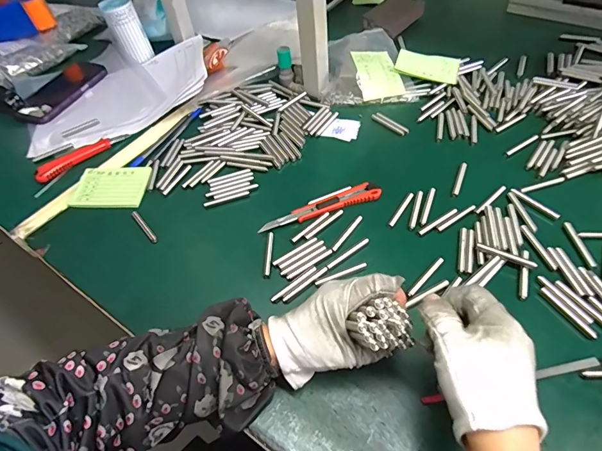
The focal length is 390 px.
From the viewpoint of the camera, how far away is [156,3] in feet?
2.370

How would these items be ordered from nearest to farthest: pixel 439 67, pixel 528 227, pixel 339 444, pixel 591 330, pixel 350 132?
pixel 339 444 < pixel 591 330 < pixel 528 227 < pixel 350 132 < pixel 439 67

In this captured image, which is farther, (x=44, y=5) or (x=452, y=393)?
(x=44, y=5)

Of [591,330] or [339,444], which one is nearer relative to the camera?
[339,444]

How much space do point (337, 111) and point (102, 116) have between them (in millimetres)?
408

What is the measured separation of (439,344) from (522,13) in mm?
769

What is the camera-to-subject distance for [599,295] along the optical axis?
0.380 meters

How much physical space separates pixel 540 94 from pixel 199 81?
0.511 metres

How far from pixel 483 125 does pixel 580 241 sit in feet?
0.698

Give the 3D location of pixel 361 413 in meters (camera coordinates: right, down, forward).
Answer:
(0.052, 0.161, 0.335)

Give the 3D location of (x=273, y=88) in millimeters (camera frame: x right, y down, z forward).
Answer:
(-46, -227, 646)

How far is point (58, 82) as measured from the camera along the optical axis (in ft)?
2.475

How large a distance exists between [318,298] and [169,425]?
15.9 cm

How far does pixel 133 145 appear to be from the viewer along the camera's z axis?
0.606 metres

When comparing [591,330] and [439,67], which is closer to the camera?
[591,330]

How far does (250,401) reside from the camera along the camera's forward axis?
1.119ft

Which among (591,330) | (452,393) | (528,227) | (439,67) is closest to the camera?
(452,393)

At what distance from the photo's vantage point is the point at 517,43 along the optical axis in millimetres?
700

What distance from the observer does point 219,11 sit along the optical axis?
2.885ft

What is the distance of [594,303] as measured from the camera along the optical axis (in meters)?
0.377

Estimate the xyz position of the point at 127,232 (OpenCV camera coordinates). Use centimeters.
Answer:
(-21.5, 0.8, 48.3)

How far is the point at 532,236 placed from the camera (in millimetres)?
429

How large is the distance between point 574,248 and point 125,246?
1.653 ft
